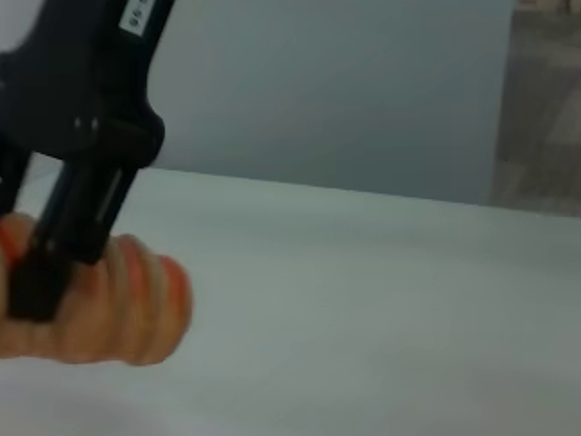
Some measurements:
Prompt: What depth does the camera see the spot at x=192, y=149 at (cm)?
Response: 94.3

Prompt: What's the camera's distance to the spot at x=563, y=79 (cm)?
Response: 348.0

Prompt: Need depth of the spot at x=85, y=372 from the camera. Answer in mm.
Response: 520

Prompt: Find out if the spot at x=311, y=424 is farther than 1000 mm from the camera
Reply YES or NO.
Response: NO

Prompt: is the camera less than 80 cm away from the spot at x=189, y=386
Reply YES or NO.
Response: YES

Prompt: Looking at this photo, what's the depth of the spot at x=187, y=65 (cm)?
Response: 92.2

